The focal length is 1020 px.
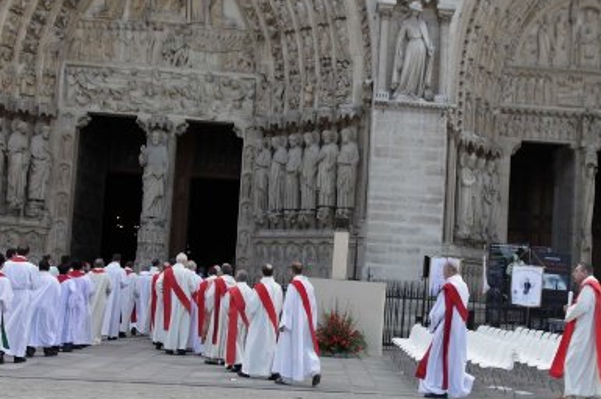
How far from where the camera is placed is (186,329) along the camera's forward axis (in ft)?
57.2

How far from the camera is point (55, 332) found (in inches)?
620

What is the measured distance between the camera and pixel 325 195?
20.5 meters

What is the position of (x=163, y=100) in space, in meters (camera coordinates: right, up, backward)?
(-2.96, 2.14, -22.80)

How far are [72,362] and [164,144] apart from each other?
8840 mm

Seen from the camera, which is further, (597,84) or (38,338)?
(597,84)

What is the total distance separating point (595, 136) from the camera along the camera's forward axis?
22.7 meters

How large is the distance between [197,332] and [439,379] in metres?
6.66

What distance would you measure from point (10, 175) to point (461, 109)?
30.7ft

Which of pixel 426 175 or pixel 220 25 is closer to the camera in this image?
pixel 426 175

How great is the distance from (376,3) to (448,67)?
1.87m

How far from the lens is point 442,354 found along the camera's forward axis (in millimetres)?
11667

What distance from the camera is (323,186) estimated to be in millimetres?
20500

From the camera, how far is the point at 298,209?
2108cm

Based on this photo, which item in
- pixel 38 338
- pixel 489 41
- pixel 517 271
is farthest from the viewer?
pixel 489 41

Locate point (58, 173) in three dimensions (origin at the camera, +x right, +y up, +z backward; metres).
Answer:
(-5.12, 0.53, -22.50)

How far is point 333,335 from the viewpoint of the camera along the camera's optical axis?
16.6 meters

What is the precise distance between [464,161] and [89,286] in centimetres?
807

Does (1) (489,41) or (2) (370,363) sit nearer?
(2) (370,363)

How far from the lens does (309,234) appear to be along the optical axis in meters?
20.6

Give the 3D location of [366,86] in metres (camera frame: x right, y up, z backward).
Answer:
(1.30, 2.23, -20.24)

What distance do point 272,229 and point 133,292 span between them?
10.2 ft

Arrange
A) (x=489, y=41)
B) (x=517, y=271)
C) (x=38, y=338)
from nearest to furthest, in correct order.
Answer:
(x=38, y=338) → (x=517, y=271) → (x=489, y=41)
